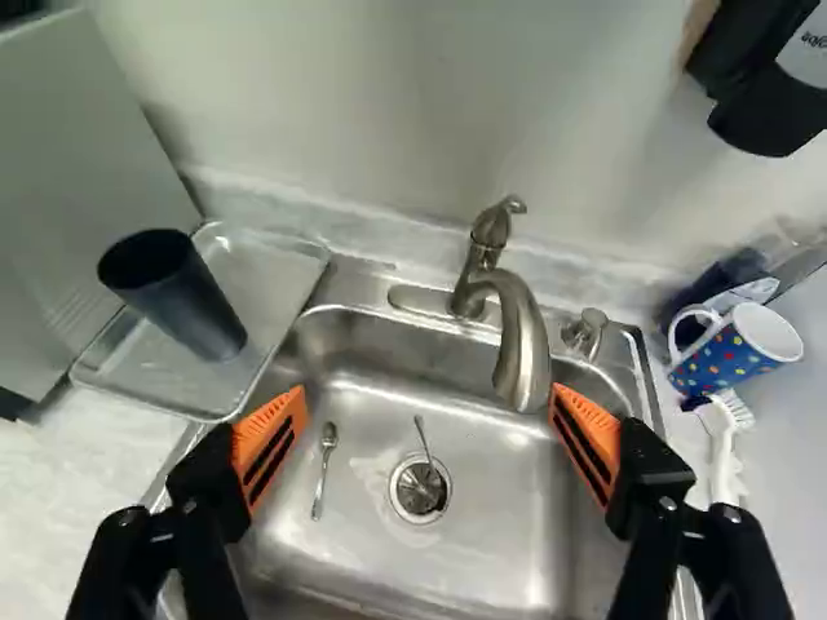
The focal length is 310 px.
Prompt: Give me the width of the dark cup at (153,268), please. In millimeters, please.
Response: About 86 mm.

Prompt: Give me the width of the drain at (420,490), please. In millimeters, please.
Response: About 112 mm.

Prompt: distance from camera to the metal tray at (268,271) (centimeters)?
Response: 54.0 cm.

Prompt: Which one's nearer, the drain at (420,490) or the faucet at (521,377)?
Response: The faucet is closer.

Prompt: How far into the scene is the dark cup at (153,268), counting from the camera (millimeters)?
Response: Depth: 354 mm.

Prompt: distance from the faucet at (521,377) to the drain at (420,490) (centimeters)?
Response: It's about 41.3 cm.

